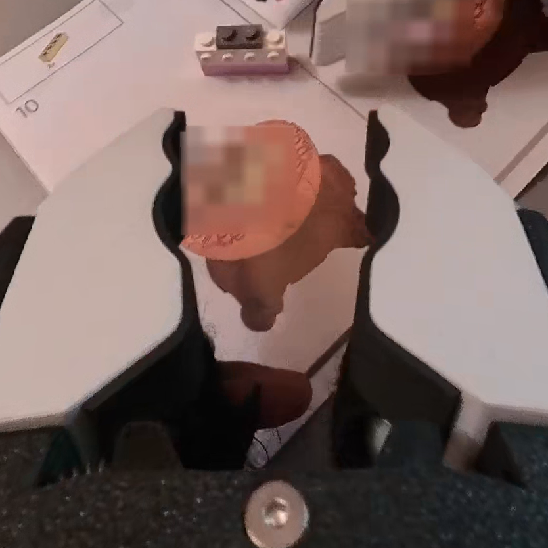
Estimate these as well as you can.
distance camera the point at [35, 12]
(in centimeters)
20.3 cm from the camera.
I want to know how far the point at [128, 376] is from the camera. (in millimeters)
71 mm from the camera.
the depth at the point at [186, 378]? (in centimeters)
7.9 cm from the camera.
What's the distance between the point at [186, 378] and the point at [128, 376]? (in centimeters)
Roughly 1.0 cm in a straight line.
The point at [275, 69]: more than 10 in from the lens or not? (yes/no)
no
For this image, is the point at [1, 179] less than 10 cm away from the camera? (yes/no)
no
